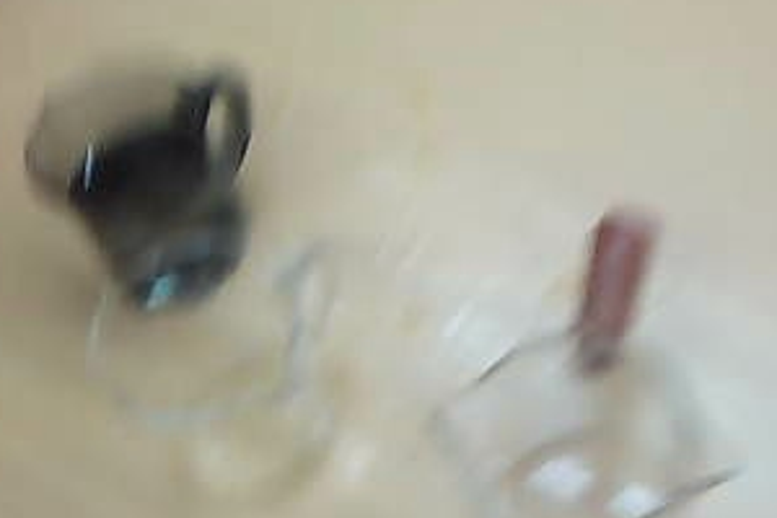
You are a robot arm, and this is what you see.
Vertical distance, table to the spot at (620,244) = 4.6 centimeters.
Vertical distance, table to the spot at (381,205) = 0.0 centimeters.
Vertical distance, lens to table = 32.2 centimeters.
